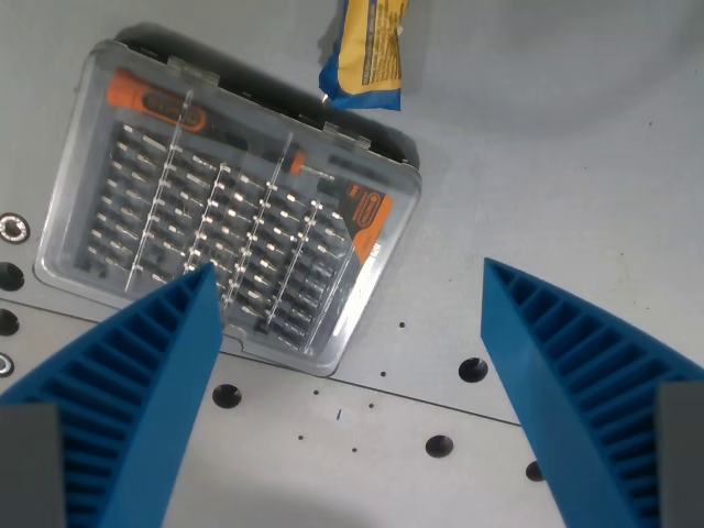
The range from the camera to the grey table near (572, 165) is 35.5 cm.
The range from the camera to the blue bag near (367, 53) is 30.0 cm.
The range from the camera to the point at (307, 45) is 32.8 cm.
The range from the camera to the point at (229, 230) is 34.7 cm.
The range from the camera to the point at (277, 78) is 33.4 cm.
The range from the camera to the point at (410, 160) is 35.3 cm.
